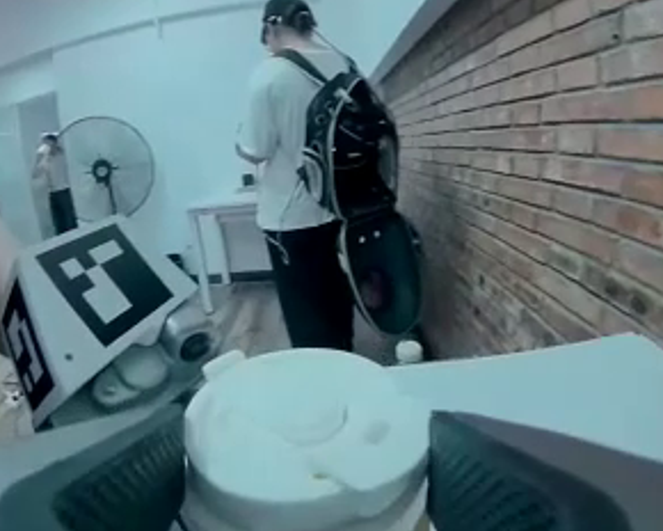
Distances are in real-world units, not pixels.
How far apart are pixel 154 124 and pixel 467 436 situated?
2.666m

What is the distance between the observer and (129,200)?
2219 millimetres

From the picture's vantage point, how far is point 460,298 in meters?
1.200

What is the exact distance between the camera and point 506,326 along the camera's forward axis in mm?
870

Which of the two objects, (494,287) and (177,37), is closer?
(494,287)

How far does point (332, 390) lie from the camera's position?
0.102 metres

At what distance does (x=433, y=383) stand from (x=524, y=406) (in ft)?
0.349

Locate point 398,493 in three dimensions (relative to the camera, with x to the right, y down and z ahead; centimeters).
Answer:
(1.8, 5.9, 8.1)

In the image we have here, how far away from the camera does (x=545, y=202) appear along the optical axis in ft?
2.153

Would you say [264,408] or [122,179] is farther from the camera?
[122,179]

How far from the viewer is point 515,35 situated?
0.634 m

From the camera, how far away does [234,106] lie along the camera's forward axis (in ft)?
7.116

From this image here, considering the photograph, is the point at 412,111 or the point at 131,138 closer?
the point at 412,111

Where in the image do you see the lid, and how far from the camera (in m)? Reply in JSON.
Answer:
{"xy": [302, 445], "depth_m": 0.087}

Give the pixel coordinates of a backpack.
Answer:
(309, 179)

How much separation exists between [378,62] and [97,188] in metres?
2.082

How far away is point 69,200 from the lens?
6.965ft

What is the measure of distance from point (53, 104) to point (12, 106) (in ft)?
1.418

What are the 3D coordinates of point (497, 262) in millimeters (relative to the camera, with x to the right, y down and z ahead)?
(455, -5, 905)
